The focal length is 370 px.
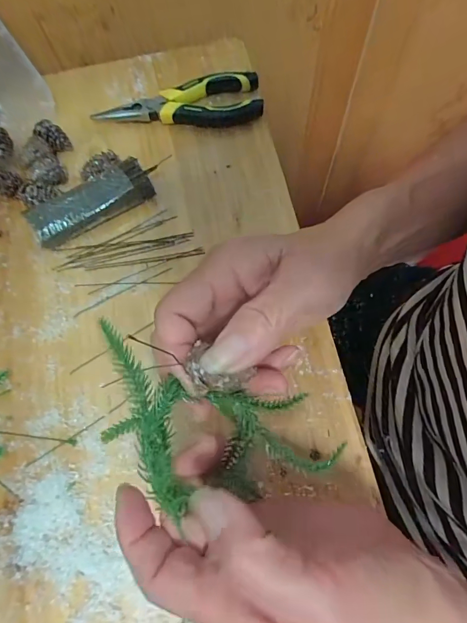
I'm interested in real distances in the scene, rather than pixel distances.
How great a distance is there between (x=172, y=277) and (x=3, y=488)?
0.194 m

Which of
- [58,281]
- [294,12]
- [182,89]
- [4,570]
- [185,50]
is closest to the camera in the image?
[4,570]

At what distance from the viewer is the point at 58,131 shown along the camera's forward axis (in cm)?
34.2

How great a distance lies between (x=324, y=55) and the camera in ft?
1.688

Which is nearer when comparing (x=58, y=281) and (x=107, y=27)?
(x=58, y=281)

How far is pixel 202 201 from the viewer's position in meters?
0.332

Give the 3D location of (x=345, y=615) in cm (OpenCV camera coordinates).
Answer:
(3.9, 10.5, 12.8)

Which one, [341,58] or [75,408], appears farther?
[341,58]

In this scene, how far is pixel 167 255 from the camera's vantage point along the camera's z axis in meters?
0.313

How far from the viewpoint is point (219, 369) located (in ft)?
0.518

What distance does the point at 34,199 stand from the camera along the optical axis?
0.318m

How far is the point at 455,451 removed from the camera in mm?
254

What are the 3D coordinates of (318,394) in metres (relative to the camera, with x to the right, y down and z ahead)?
(0.062, 0.060, 0.269)

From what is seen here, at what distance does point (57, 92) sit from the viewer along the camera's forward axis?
0.377 metres

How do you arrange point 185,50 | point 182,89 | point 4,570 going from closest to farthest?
point 4,570, point 182,89, point 185,50

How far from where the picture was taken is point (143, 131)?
359 mm

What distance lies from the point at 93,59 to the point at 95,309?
0.348 meters

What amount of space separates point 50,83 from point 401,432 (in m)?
0.488

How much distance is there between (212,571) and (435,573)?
9.3cm

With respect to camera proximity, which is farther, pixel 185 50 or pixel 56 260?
pixel 185 50

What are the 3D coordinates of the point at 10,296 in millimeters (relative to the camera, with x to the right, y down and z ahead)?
(-186, -12, 307)

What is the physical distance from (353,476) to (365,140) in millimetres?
605

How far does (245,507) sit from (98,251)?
248 millimetres
